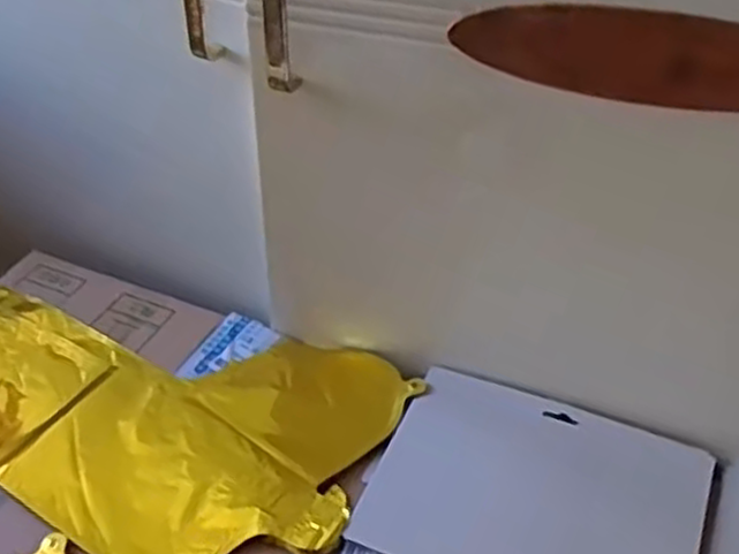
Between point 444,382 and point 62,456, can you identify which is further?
point 444,382

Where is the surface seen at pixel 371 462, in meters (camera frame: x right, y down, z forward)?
(0.001, 0.127, 0.576)

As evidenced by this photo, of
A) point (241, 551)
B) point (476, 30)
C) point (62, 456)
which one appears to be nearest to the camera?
point (476, 30)

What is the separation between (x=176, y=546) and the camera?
528 mm

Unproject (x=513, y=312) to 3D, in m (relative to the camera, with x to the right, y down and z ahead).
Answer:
(0.116, 0.029, 0.704)

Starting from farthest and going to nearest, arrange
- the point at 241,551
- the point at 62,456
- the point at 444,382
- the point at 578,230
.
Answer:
the point at 578,230
the point at 444,382
the point at 62,456
the point at 241,551

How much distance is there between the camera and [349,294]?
0.671 metres

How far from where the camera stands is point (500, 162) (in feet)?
2.232

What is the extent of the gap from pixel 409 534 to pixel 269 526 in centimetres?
8.9

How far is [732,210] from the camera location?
68.1 cm

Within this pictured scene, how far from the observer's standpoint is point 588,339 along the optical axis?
70.5 cm

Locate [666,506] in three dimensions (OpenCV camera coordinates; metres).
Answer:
(0.183, 0.142, 0.545)

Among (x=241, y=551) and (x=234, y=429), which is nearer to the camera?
(x=241, y=551)

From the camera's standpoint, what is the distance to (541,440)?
23.18 inches

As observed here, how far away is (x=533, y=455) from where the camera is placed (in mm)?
580

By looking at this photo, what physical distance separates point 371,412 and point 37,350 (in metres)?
0.274

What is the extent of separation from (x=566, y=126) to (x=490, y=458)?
26.8cm

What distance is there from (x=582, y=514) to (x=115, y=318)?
0.395 m

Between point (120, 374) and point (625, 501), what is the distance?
0.370 m

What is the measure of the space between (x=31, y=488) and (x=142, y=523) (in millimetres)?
87

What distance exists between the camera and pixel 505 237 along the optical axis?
695mm

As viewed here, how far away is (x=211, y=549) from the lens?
52.7 cm

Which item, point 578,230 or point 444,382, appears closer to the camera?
point 444,382
